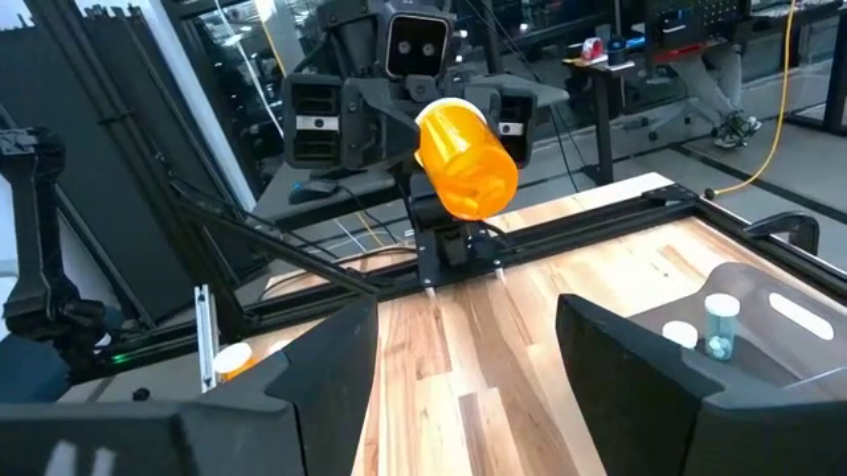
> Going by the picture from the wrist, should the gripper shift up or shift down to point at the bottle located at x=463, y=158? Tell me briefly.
Up, in the camera frame.
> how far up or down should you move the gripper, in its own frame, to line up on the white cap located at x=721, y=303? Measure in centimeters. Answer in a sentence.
Go 14.2 cm down.
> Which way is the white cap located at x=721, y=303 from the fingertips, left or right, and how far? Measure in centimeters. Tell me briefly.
25.7 cm to the right.
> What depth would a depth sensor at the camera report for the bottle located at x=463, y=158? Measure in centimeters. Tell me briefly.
About 18.9 cm from the camera.
